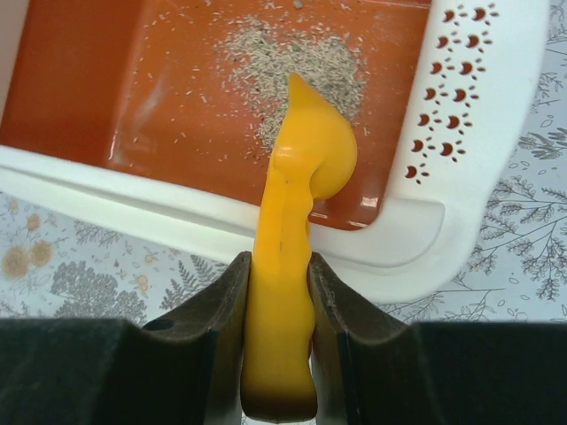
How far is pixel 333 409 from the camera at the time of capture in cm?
7.3

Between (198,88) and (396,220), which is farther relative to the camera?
(198,88)

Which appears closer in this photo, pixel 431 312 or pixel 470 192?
pixel 470 192

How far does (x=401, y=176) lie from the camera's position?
0.621 feet

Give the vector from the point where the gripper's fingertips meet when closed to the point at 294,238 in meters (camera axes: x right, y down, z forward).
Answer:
(0.006, -0.010, -0.013)

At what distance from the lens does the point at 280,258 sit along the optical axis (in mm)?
129

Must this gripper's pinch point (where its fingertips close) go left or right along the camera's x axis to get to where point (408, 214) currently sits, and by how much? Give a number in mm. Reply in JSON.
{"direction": "right", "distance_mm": 68}

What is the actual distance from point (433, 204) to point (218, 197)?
0.427ft

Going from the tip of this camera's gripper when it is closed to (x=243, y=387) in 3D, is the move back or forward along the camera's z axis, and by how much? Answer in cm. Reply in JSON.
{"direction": "back", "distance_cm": 4.4}

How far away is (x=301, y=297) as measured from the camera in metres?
0.12

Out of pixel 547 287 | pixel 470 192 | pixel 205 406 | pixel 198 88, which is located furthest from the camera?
pixel 198 88

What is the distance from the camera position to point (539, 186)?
0.28 meters

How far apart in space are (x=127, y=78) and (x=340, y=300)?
381 mm

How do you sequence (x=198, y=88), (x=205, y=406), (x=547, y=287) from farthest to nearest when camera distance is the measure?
(x=198, y=88)
(x=547, y=287)
(x=205, y=406)

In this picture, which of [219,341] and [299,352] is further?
[299,352]

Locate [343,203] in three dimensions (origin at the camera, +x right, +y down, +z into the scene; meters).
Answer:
(0.053, -0.012, 0.311)

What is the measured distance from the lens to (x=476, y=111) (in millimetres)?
186

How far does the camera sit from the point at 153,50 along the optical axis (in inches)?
14.74

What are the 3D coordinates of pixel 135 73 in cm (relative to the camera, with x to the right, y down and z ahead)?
(-16.2, -15.7, 37.8)

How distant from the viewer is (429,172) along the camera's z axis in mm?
186

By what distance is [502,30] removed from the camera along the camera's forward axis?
188 mm

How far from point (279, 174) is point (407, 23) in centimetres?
23.2

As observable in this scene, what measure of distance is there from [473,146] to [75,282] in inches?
16.12

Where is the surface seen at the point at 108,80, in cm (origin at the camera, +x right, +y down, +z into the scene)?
(-18.4, -14.3, 36.1)

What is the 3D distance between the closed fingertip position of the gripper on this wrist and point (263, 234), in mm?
18

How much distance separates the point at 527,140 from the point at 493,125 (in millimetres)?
139

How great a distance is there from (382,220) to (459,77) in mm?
91
